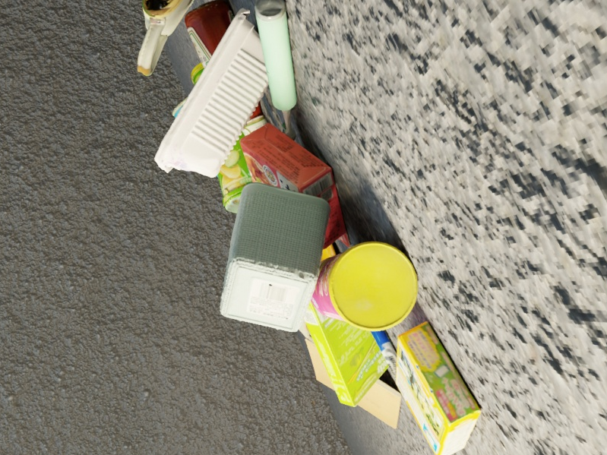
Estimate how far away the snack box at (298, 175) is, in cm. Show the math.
Edges: (240, 138), (347, 240)
Real span across the line of sight ≈ 16.2 cm
Span in the image = √((347 - 240)² + (240 - 138)²) = 148 px
Focal length ≈ 700 px
Distance from the camera = focal length × real span / span in the image = 700 × 16.2 / 148 = 76.6 cm
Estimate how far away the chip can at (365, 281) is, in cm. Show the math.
Edges: (312, 294), (418, 294)
Real span across the line of sight ≈ 9.9 cm
Span in the image = 418 - 312 = 106 px
Distance from the camera = focal length × real span / span in the image = 700 × 9.9 / 106 = 65.4 cm
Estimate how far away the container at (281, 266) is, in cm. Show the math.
Edges: (289, 190), (258, 325)
Real span across the line of sight ≈ 13.2 cm
Span in the image = √((289 - 258)² + (325 - 190)²) = 139 px
Distance from the camera = focal length × real span / span in the image = 700 × 13.2 / 139 = 66.5 cm
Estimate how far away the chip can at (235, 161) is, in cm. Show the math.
Edges: (198, 63), (235, 213)
Real span across the line of sight ≈ 21.4 cm
Span in the image = √((235 - 198)² + (213 - 63)²) = 154 px
Distance from the camera = focal length × real span / span in the image = 700 × 21.4 / 154 = 97.3 cm
